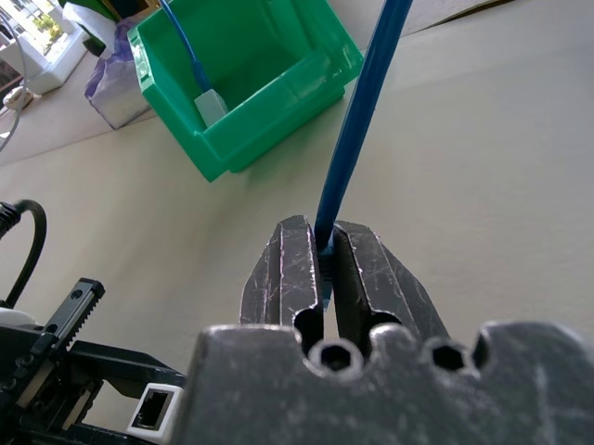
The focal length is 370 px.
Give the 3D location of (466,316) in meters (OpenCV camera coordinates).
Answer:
(0.069, 0.037, 0.144)

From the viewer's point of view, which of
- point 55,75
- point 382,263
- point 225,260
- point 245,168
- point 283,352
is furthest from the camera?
point 55,75

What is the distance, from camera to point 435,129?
20.1 centimetres

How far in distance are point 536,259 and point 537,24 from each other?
5.97 inches

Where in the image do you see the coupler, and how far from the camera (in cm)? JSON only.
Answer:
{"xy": [153, 410], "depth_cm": 14.3}

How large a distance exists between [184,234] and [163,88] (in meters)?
0.099

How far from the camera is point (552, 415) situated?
0.040 meters

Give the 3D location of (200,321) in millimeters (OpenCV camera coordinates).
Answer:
(-51, 55, 205)

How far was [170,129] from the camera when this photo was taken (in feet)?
0.751

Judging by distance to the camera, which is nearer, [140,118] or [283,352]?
[283,352]

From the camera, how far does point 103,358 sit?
164 mm

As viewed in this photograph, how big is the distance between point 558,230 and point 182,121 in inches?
8.03

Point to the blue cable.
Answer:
(357,130)

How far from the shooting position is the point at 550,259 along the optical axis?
0.463 ft

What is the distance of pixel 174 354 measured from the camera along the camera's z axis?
19.9 centimetres

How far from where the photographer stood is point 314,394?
1.66 inches

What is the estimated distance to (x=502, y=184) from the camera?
0.544 ft

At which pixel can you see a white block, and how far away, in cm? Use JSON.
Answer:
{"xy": [209, 104], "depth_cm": 27.9}

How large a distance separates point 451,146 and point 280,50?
206 mm

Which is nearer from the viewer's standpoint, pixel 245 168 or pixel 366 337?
pixel 366 337
